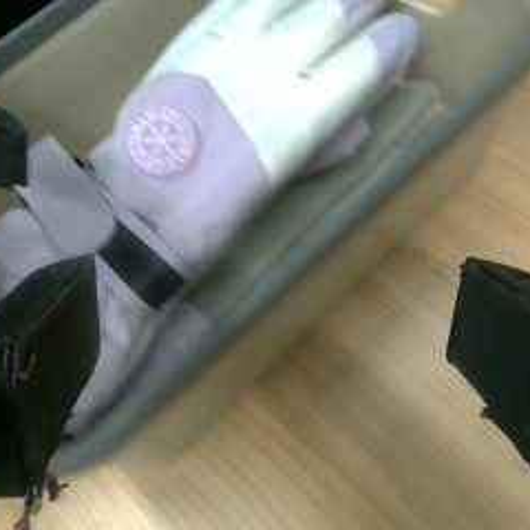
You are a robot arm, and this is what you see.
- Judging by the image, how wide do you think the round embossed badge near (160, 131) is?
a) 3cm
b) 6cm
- a
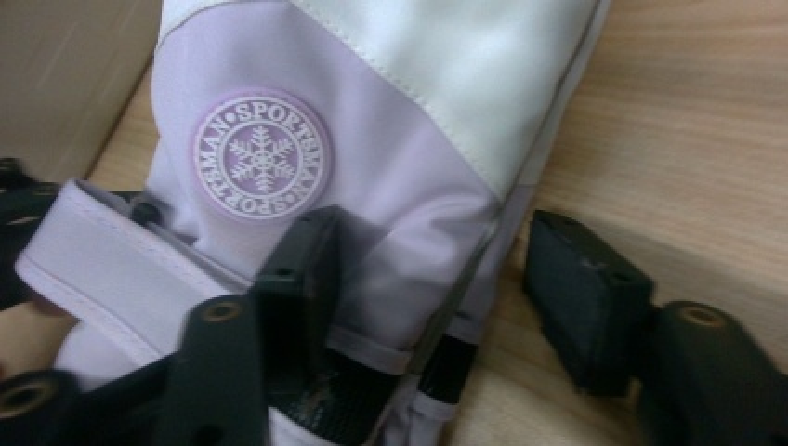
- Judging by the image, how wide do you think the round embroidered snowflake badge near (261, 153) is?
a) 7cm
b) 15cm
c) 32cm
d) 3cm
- d
